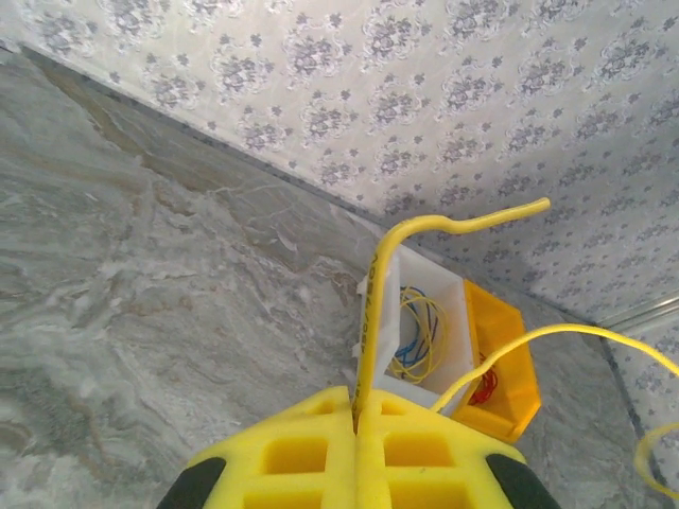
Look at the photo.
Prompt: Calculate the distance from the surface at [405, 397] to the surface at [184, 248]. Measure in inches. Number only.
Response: 11.2

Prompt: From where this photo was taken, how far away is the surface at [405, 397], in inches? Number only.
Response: 17.9

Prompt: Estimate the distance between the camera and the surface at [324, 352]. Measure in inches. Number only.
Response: 18.4

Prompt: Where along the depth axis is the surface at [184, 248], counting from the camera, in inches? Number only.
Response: 17.0

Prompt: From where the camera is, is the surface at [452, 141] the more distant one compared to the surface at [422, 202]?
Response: no

